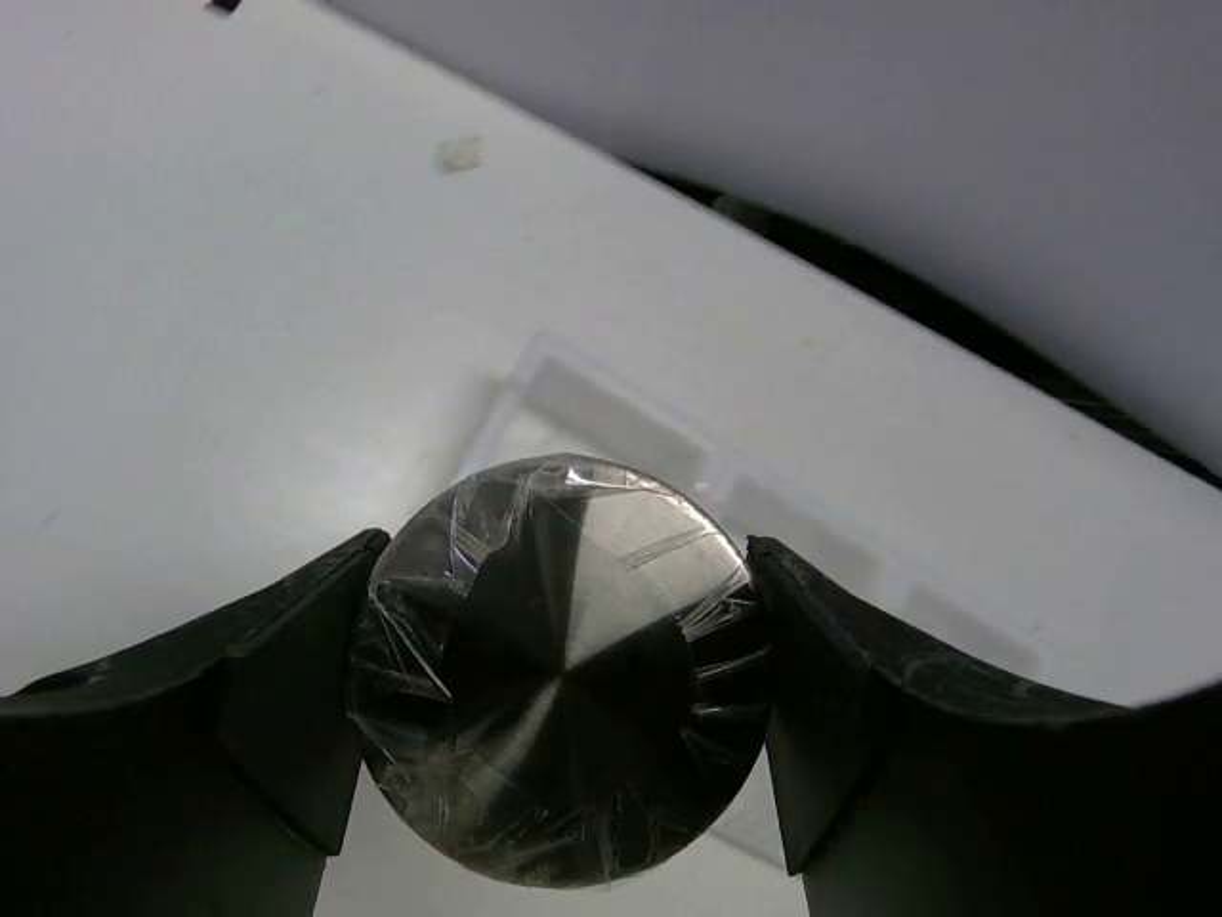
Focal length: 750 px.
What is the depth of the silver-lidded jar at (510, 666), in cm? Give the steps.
True size ~ 6.4 cm
Opposite edges: (351, 655), (766, 686)
Size in the image = sqrt((766 - 351)**2 + (686 - 655)**2) = 416 px
Depth = focal length * true size / size in the image = 750 * 6.4 / 416 = 11.5 cm
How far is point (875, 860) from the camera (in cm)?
8.0
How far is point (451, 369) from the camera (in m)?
0.442
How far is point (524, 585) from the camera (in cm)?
11.3
